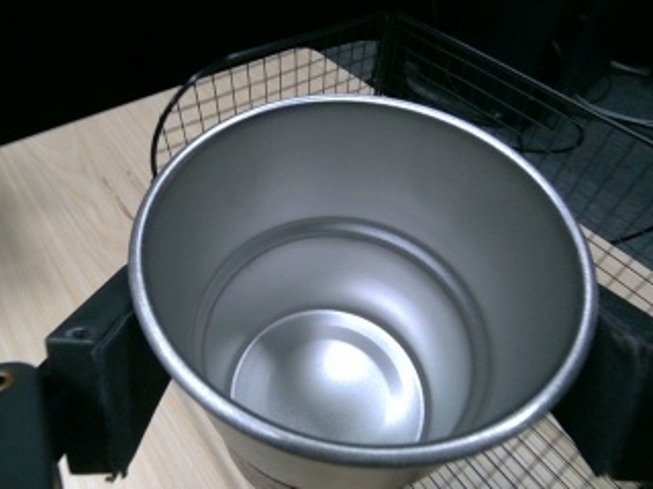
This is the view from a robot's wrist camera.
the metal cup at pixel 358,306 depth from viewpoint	12.9 cm
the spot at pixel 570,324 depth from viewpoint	6.8 cm
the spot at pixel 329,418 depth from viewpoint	10.9 cm
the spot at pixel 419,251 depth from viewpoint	10.9 cm
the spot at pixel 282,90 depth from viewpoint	55.5 cm
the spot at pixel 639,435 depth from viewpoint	6.5 cm
